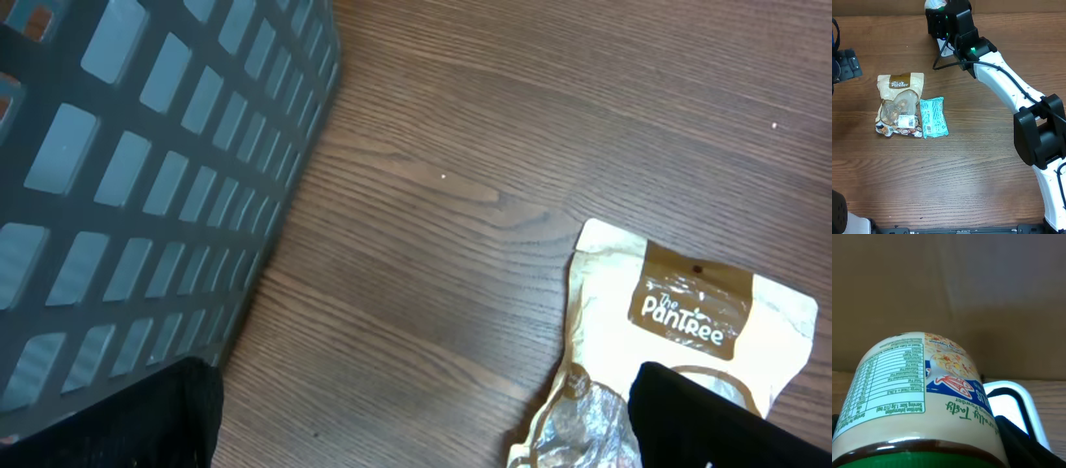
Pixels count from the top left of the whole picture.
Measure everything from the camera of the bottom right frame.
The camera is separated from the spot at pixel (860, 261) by 20.2cm.
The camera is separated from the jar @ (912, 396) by 6.9cm.
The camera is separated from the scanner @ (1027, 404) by 20.0cm.
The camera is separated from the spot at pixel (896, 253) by 19.0cm.
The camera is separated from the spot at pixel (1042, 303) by 20.9cm.
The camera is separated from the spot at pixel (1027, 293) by 20.3cm.
